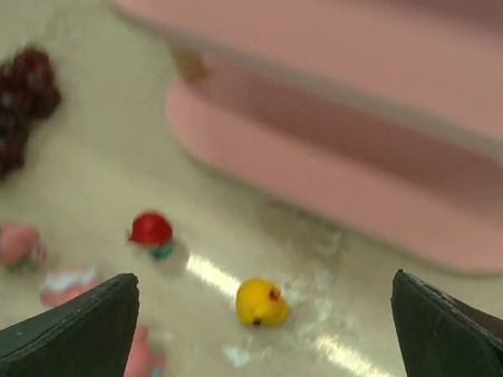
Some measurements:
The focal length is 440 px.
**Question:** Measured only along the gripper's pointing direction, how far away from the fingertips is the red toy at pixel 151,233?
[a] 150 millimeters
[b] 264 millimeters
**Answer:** a

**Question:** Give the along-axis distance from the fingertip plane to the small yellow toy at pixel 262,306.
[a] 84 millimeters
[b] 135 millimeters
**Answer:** a

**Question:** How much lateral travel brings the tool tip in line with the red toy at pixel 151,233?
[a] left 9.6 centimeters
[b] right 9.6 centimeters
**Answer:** a

